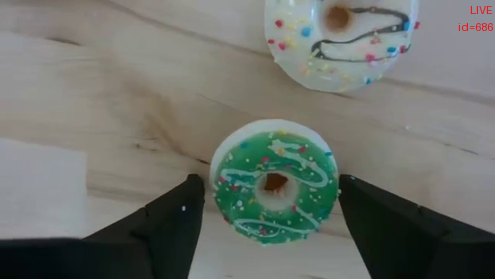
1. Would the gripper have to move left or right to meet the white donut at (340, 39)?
right
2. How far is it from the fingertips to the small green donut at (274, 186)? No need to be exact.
1 centimetre
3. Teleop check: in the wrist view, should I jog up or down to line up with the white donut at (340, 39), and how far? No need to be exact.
up: 6 centimetres
